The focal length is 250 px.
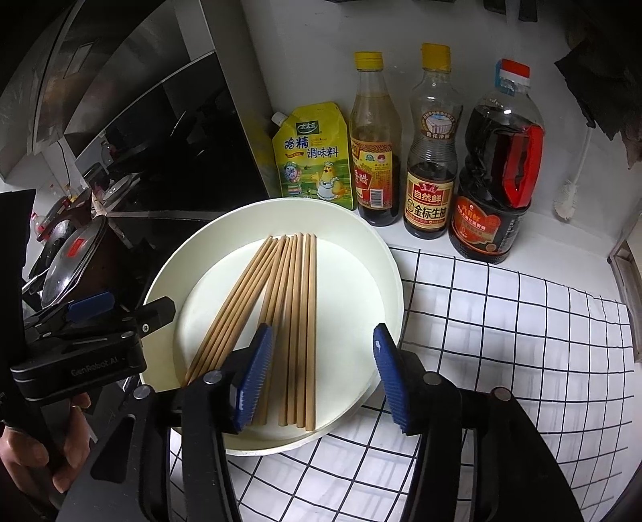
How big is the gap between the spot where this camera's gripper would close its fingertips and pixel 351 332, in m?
0.121

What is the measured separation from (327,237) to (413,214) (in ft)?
0.395

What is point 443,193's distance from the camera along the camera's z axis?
0.263 m

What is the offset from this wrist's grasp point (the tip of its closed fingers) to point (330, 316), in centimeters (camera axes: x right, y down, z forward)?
(0.7, 0.8, 13.1)

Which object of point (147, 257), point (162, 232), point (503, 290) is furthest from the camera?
point (162, 232)

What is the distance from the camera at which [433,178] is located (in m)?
0.254

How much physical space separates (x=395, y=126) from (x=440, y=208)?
0.116 meters

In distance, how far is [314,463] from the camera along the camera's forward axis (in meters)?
0.187

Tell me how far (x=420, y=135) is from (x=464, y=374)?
26.2 centimetres

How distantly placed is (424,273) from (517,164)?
17.3 centimetres

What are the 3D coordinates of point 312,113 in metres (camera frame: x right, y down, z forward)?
(-0.015, -0.239, 0.312)

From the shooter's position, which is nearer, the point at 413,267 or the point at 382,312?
the point at 382,312

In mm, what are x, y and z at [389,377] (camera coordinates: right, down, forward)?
(25, 39, 85)

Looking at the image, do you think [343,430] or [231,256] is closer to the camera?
[343,430]

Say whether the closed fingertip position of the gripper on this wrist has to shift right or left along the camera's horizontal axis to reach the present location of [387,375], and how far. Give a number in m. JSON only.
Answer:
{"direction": "right", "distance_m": 0.024}

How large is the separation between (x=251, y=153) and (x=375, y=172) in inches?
7.02

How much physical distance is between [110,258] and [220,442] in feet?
1.241

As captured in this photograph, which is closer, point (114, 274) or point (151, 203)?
point (114, 274)

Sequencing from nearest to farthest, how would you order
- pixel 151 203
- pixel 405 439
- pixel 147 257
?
1. pixel 405 439
2. pixel 147 257
3. pixel 151 203

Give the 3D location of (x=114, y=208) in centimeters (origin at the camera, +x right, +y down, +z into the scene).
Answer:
(-87.1, -27.5, 73.4)

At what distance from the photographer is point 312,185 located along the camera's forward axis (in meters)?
0.377

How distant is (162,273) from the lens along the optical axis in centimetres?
27.1

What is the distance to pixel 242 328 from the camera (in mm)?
267

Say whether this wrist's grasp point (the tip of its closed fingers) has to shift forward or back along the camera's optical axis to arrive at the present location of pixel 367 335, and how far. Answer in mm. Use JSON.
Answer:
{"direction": "forward", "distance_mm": 110}

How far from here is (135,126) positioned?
1.294ft

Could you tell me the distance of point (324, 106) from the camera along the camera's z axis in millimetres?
297

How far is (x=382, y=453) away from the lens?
0.604ft
